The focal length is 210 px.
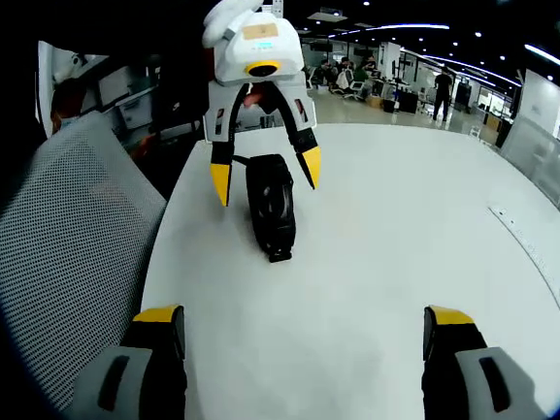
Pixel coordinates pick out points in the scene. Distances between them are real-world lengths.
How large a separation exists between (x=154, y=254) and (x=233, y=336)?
0.151 meters

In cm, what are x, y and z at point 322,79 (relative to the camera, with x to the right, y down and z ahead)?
(101.4, -335.5, 441.0)

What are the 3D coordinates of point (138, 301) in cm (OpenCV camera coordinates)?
(-18.1, 11.2, 19.5)

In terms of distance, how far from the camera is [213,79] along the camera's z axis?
16.0cm

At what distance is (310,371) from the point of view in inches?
4.91

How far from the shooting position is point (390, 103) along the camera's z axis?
3564 mm

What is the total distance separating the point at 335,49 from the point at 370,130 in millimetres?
5662

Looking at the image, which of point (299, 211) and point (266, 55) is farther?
point (299, 211)

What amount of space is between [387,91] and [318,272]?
495.0 centimetres

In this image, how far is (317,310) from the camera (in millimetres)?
167

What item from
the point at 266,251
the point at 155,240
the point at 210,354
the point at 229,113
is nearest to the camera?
the point at 210,354

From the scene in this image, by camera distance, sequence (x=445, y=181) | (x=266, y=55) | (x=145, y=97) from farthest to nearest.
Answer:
(x=145, y=97), (x=445, y=181), (x=266, y=55)

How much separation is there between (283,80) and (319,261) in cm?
18.8

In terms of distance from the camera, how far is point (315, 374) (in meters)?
0.122

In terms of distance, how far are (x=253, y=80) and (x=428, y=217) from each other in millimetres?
288

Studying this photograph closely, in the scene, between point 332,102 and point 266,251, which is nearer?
point 266,251

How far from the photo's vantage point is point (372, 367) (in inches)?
4.68

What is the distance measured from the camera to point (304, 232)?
0.243 meters

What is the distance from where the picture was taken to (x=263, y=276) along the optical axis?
20.0 centimetres

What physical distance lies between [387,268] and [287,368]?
0.143 meters

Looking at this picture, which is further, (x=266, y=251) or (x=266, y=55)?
(x=266, y=251)

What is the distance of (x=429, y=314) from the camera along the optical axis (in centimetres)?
7.6

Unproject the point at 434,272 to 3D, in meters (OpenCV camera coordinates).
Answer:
(0.174, 0.071, 0.178)
